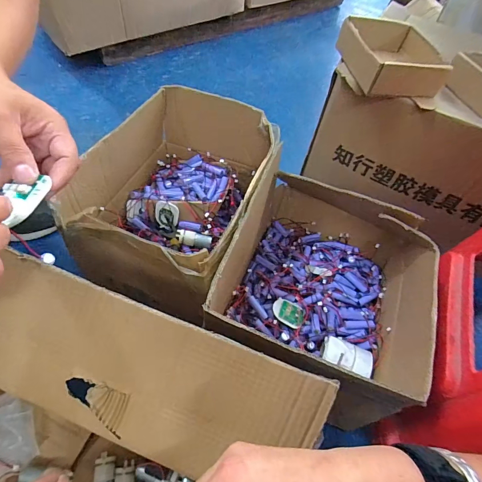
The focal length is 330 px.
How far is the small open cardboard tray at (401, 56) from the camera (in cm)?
57.5
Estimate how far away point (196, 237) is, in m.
0.59
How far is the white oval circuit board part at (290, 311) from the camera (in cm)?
59.1
